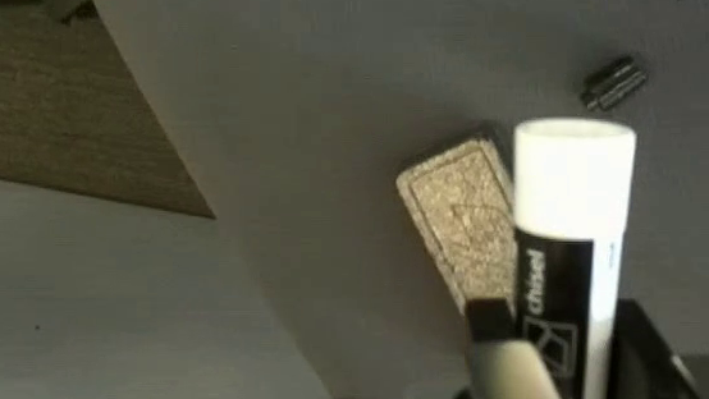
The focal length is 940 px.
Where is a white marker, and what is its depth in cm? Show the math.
Location: (572, 151)
Opposite edges: (517, 285), (616, 296)
Span in pixels = sqrt((616 - 517)^2 + (296 - 285)^2) = 100 px
Real span ≈ 1.6 cm
Distance = focal length * real span / span in pixels = 940 * 1.6 / 100 = 15.0 cm
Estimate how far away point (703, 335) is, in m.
0.466
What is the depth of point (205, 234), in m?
1.232
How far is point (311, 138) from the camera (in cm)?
46.3
